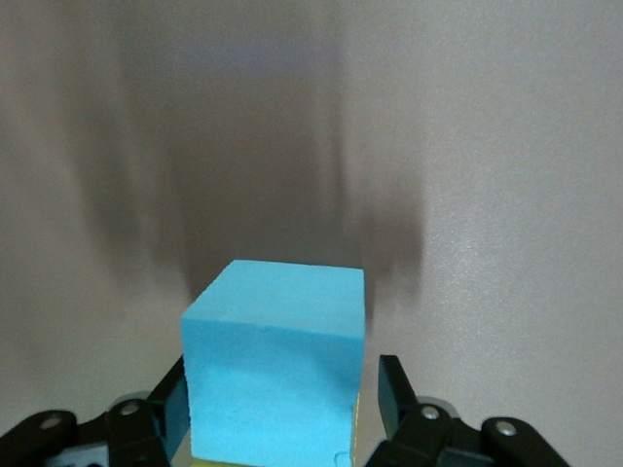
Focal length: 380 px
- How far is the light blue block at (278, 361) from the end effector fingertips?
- ~4.7 centimetres.
